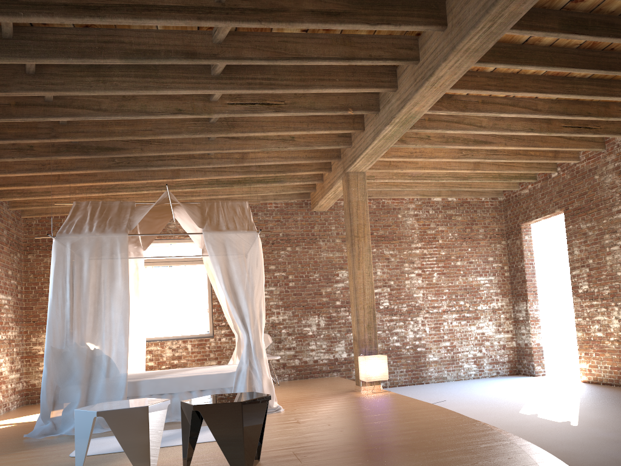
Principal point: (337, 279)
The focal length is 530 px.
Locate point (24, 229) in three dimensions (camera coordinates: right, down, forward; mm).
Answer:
(-5228, -839, 8941)

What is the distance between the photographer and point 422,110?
5.62 metres

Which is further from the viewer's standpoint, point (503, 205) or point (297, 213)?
point (503, 205)

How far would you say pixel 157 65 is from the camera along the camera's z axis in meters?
5.05

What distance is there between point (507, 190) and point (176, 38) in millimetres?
8160

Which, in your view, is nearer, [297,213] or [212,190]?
[212,190]

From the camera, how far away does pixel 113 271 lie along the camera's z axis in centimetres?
590

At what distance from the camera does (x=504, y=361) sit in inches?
429

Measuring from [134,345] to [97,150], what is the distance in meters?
2.73

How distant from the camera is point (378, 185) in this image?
9.91 metres

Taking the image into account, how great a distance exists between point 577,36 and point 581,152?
4473 millimetres

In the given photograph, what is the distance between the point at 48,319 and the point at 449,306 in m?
7.33

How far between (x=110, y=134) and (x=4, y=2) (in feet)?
7.76

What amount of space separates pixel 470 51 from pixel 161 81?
2830mm

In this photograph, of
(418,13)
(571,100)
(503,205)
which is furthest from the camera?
(503,205)

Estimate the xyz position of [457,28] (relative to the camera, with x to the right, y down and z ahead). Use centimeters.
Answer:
(97, -204, 435)

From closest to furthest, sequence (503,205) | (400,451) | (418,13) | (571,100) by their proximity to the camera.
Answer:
(400,451) → (418,13) → (571,100) → (503,205)

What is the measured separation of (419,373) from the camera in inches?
410

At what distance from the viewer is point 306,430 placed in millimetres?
4861

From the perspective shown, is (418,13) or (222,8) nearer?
(222,8)

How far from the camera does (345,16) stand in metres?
4.29

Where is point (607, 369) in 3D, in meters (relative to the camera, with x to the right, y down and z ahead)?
(4.32, 1.45, 8.55)

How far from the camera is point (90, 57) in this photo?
4.33 m
